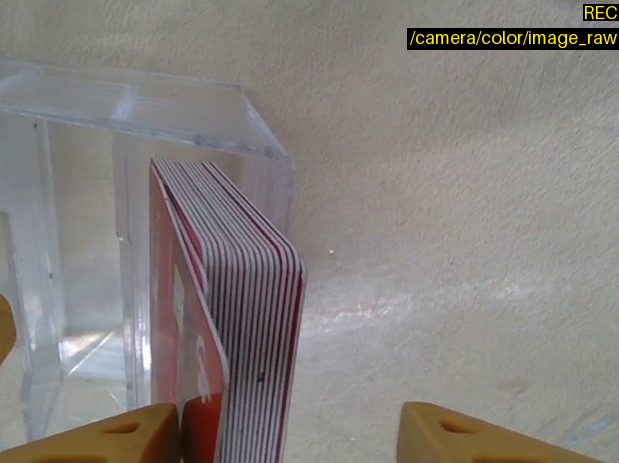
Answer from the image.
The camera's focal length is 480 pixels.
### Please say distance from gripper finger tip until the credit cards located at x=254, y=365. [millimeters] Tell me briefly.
21 mm away.

